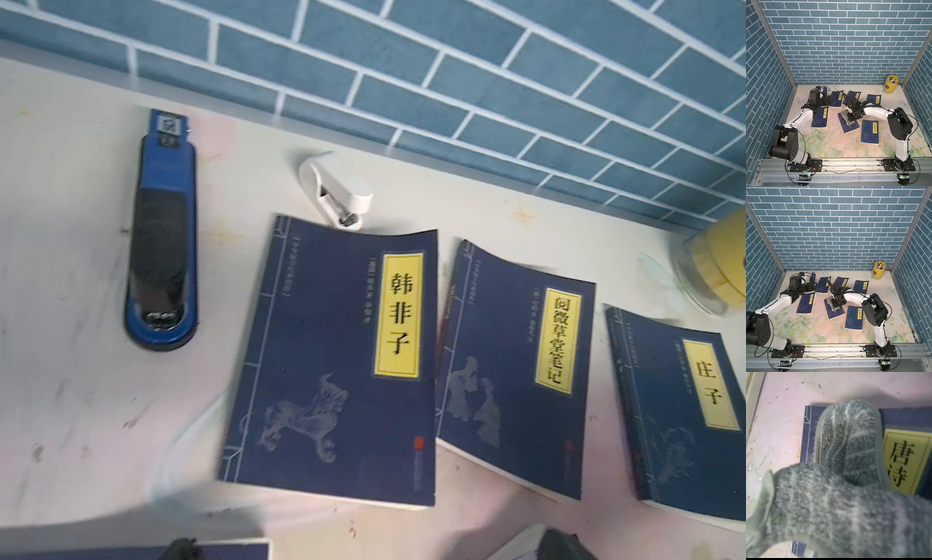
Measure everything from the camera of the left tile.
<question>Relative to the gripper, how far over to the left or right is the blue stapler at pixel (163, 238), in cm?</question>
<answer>The horizontal offset in the image from the tool tip to the blue stapler at pixel (163, 238) is 10.9 cm to the left.</answer>
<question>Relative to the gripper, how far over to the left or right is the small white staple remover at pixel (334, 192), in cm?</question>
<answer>The horizontal offset in the image from the tool tip to the small white staple remover at pixel (334, 192) is 2.8 cm to the left.</answer>
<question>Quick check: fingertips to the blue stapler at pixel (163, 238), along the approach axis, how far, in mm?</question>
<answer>Ignoring sideways offset, the blue stapler at pixel (163, 238) is ahead of the fingertips along the gripper's pointing direction by 144 mm.</answer>
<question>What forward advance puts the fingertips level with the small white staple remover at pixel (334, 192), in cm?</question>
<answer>Counting only the direction the gripper points, the small white staple remover at pixel (334, 192) is ahead of the jaw tips by 25.6 cm.</answer>
